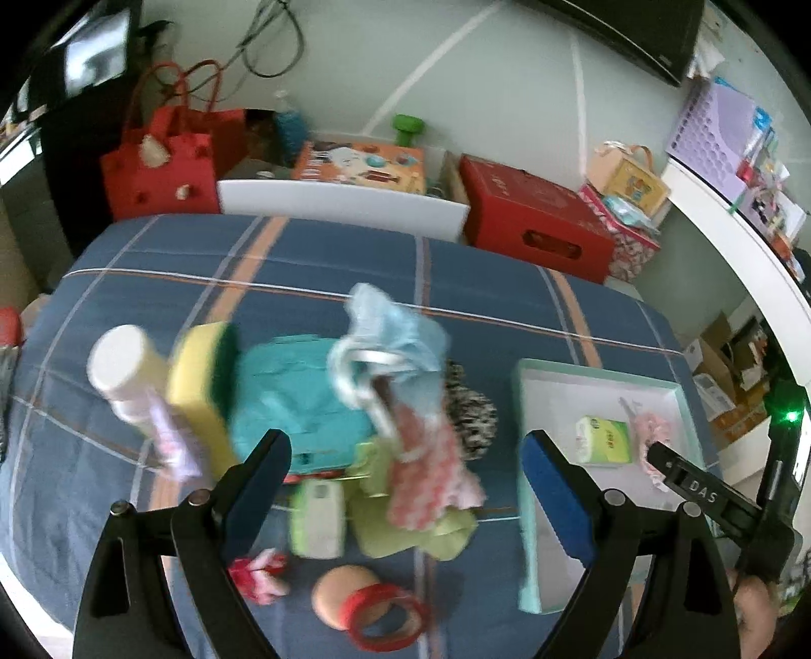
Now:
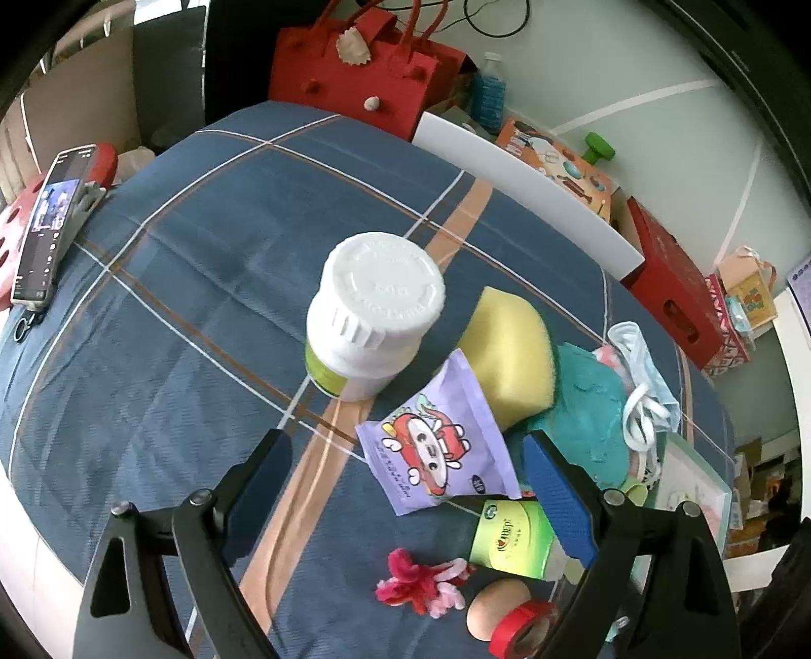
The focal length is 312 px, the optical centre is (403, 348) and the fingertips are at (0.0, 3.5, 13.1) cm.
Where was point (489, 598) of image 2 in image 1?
[323, 586]
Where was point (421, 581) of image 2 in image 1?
[238, 572]
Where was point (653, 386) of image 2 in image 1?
[383, 334]
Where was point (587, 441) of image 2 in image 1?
[280, 419]
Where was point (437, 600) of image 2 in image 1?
[258, 588]
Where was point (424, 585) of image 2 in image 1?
[241, 575]
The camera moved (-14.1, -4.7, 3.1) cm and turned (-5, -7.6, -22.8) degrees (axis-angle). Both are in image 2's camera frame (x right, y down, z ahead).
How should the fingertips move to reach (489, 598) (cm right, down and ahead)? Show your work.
Match in image 1: (323, 586)
Lens distortion: too large to triangulate
Estimated depth ≈ 14.7 cm
Right of the camera ≈ 5.5 cm
Down from the camera ≈ 16.0 cm
Offset = (right, down, depth) - fingertips = (5.5, 16.0, 14.7) - (0.0, 3.5, 13.1) = (5.5, 12.5, 1.6) cm
Between the fingers? no
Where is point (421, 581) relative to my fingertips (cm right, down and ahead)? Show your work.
Match in image 1: (238, 572)
Lens distortion: too large to triangulate
Estimated depth ≈ 13.9 cm
Right of the camera ≈ 1.0 cm
Down from the camera ≈ 13.0 cm
Offset = (right, down, depth) - fingertips = (1.0, 13.0, 13.9) - (0.0, 3.5, 13.1) = (1.0, 9.5, 0.8) cm
Between the fingers? no
